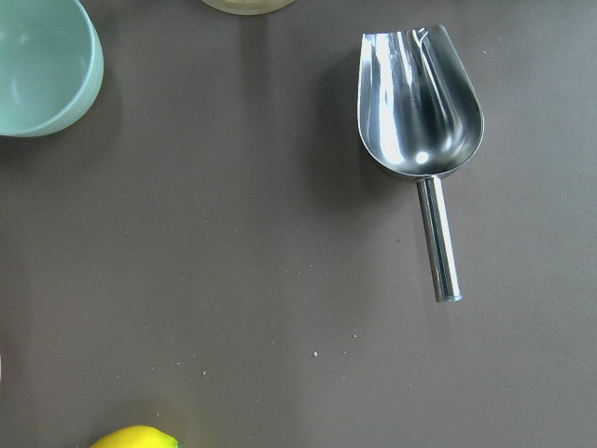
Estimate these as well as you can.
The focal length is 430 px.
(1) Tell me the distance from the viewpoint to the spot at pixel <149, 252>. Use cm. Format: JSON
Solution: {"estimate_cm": 38.6}
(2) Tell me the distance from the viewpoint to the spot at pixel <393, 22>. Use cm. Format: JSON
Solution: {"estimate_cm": 39.1}
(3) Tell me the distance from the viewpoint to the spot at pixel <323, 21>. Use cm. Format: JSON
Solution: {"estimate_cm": 39.4}
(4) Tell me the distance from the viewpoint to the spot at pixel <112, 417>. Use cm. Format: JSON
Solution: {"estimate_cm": 37.5}
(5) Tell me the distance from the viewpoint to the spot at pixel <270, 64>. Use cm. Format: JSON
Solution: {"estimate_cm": 39.4}
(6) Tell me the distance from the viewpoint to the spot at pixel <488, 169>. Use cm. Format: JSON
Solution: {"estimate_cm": 37.4}
